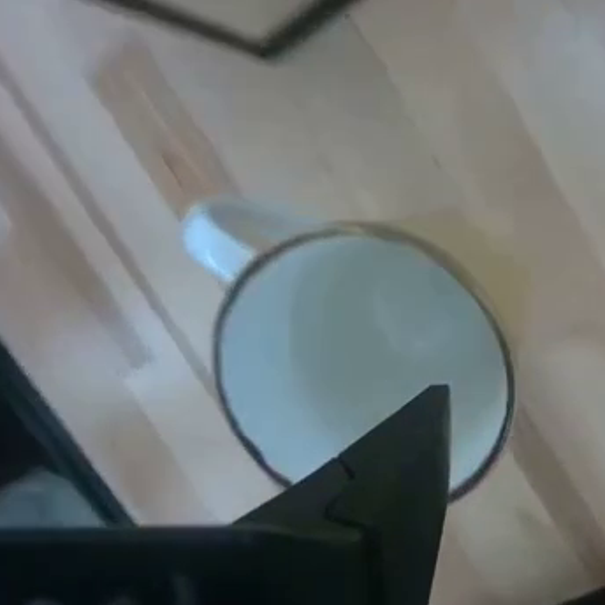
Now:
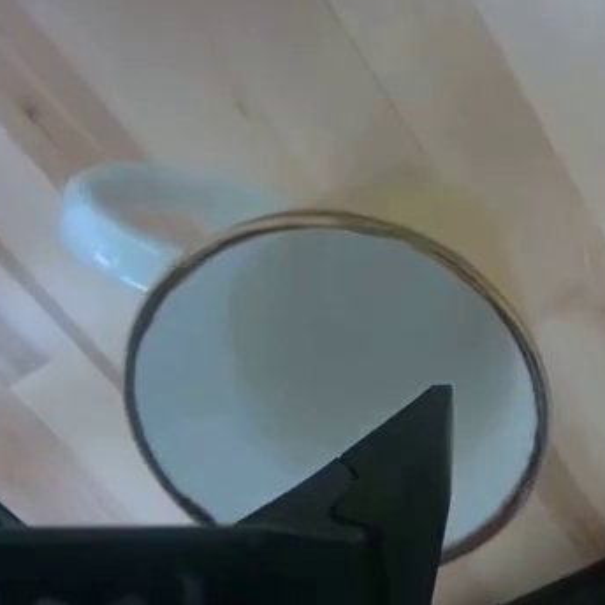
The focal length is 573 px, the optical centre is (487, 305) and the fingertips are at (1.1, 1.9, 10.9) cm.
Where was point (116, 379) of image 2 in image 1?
[209, 383]
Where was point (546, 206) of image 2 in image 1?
[559, 250]
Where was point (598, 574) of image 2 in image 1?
out of view
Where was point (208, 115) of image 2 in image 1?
[294, 165]
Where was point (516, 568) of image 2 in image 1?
[529, 584]
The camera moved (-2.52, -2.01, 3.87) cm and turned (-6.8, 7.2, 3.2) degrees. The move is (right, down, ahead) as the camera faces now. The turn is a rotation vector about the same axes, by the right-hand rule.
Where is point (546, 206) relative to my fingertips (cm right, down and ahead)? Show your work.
Same point in image 1: (559, 250)
Lens distortion: small
Corrected for the turn = (559, 250) rotated by (6.8, -7.2, -3.2) degrees = (482, 179)
Parallax in x = 482 - 546 = -64 px
Pixels from centre = 482 - 487 = -5 px
Depth = (focal length * move right - pixels from centre * move ahead) / parallax = (573 * (-2.52) - (-5) * 3.87) / (-64) = (-1443.96 - (-19.35)) / (-64) = -1424.61 / (-64) = 22.3 cm
Right of the camera = (x - centre x) * depth / focal length = (546 - 487) * 22.3 / 573 = 2.3 cm
Down from the camera = (y - centre y) * depth / focal length = (206 - 305) * 22.3 / 573 = -3.9 cm
Offset = (right, down, depth) - fingertips = (2.3, -3.9, 22.3) - (1.1, 1.9, 10.9) = (1.2, -5.8, 11.4) cm
Between the fingers? no
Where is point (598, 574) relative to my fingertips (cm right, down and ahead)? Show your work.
Same point in image 1: out of view, so can't triangulate
Depth ~ 28.8 cm
Right of the camera = (x - centre x) * depth / focal length = (598 - 487) * 28.8 / 573 = 5.6 cm
Down from the camera = (y - centre y) * depth / focal length = (574 - 305) * 28.8 / 573 = 13.5 cm
Offset = (right, down, depth) - fingertips = (5.6, 13.5, 28.8) - (1.1, 1.9, 10.9) = (4.5, 11.6, 17.9) cm
Between the fingers? no
